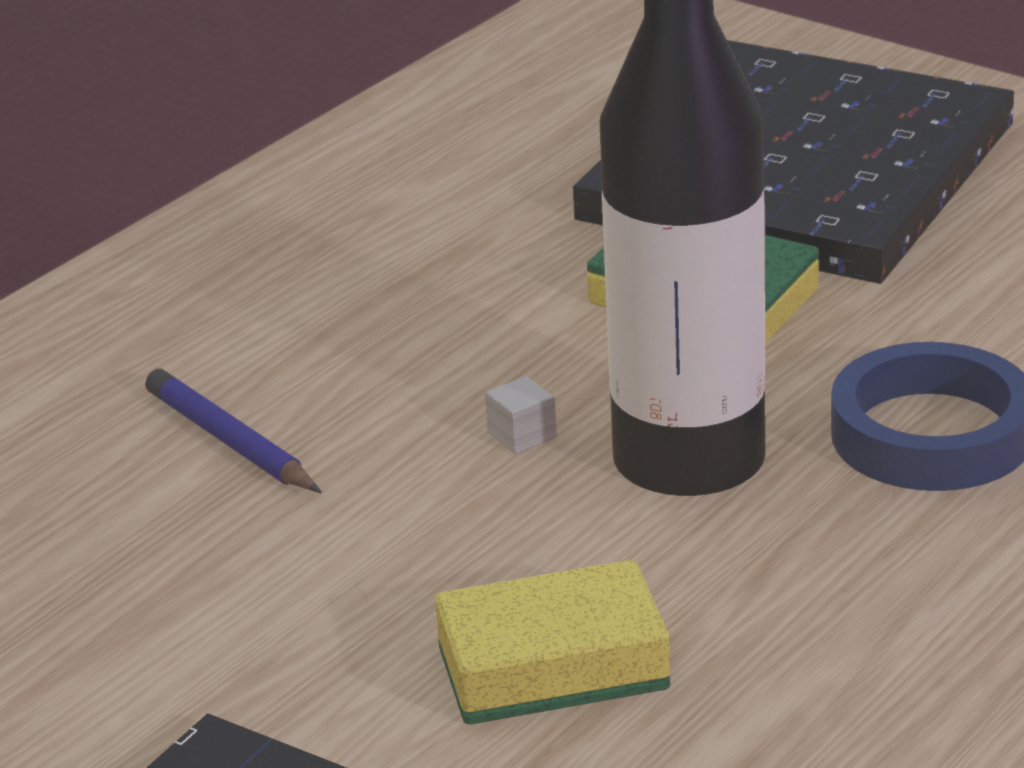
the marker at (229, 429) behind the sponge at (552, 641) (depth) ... 0.19 meters
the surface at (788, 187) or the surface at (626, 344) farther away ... the surface at (788, 187)
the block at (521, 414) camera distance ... 1.41 meters
